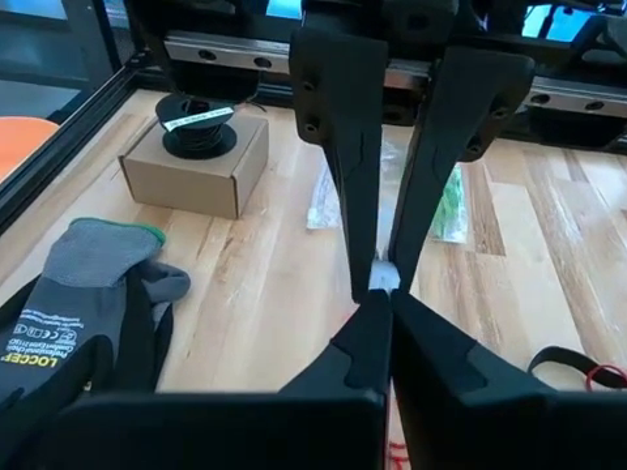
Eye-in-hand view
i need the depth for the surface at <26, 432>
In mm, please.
250 millimeters
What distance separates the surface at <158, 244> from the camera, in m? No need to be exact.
0.36 meters
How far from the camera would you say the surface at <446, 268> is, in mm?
378 millimeters
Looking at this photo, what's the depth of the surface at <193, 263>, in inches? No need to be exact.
15 inches
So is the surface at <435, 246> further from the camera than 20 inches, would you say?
no
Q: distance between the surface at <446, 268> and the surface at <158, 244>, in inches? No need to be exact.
10 inches
